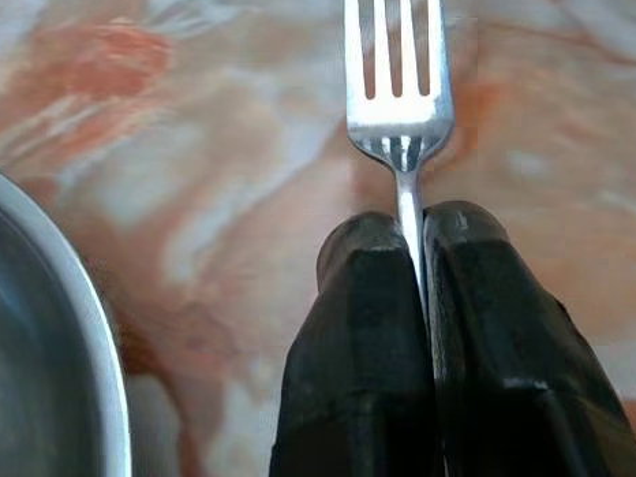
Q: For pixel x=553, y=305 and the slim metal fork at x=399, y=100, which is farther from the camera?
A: The slim metal fork at x=399, y=100.
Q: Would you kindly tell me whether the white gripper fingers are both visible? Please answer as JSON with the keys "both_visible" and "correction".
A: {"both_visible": true, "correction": "The gripper fingers are black, not white."}
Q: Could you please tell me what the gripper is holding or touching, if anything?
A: The gripper is holding a silver metal fork by its handle.
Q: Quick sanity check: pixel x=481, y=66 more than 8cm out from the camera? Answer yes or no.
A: Yes.
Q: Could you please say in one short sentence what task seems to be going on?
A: The gripper seems to be picking up or placing a fork on a marbled surface.
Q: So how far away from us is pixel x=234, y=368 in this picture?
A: 13.5cm.
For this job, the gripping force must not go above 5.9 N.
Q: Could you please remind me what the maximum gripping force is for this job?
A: The maximum gripping force is 5.9 N.
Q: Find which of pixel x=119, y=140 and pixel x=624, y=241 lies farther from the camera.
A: Pixel x=119, y=140.
